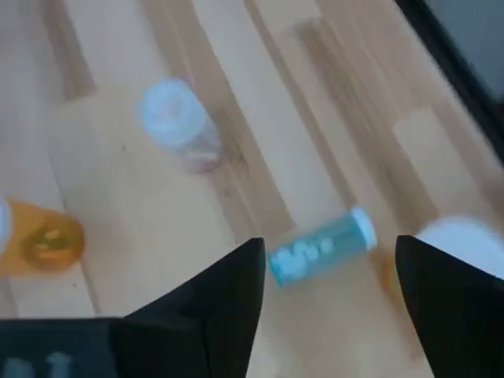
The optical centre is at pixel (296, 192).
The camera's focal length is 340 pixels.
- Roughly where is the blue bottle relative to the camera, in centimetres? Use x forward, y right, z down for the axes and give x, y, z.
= (19.3, 2.5, 2.7)
